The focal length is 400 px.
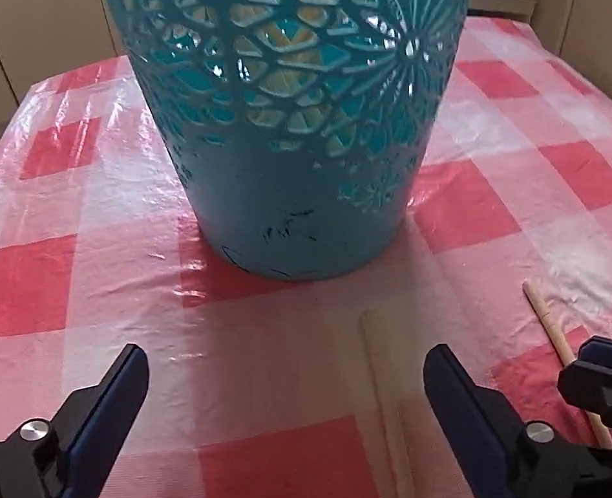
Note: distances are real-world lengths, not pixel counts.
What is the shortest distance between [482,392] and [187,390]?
0.097 m

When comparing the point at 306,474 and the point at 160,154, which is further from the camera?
the point at 160,154

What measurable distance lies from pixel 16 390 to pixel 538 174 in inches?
11.21

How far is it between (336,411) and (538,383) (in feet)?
0.260

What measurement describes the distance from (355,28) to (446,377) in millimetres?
88

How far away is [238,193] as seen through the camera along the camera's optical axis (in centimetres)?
12.3

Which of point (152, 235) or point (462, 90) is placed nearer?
point (152, 235)

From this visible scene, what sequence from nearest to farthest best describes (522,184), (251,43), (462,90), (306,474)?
(251,43), (306,474), (522,184), (462,90)

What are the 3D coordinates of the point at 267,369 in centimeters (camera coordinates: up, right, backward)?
(-4.3, -1.3, -13.6)

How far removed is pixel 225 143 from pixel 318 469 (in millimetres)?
103

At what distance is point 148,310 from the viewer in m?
0.150

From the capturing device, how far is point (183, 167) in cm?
12.8

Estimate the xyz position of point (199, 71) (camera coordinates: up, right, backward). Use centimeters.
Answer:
(4.3, -2.5, -8.6)

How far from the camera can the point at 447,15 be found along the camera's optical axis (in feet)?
0.286

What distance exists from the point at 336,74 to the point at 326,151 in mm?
24

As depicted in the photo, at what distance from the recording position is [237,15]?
7.1cm

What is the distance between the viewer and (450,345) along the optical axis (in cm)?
14.1

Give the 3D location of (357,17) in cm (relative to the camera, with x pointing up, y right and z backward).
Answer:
(5.0, 1.2, -7.5)

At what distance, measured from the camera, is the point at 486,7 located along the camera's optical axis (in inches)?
29.37

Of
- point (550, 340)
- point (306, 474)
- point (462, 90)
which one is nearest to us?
point (306, 474)

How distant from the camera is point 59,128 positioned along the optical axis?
9.28 inches

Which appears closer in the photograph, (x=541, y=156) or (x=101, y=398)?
(x=101, y=398)

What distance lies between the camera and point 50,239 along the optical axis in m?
0.172
